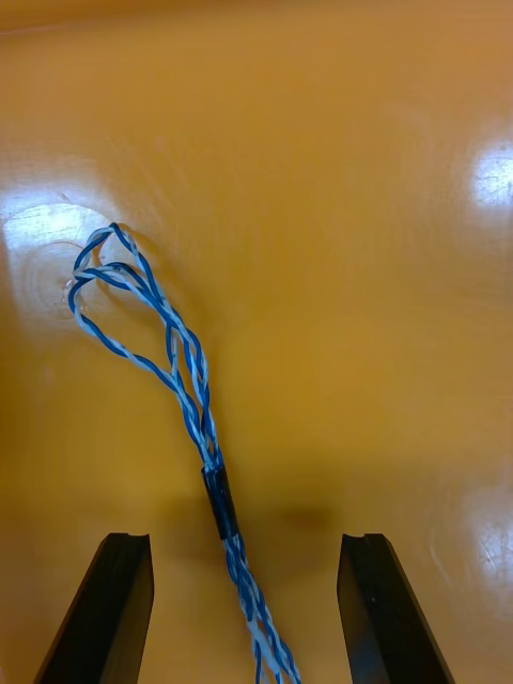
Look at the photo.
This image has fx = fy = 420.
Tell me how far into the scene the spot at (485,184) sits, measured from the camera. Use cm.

9.3 cm

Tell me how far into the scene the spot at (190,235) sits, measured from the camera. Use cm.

9.9 cm

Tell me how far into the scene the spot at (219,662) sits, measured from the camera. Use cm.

12.7 cm

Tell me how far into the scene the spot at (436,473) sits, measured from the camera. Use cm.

11.0 cm

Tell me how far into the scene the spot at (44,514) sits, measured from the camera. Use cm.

11.8 cm

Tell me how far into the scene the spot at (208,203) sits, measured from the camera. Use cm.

9.7 cm

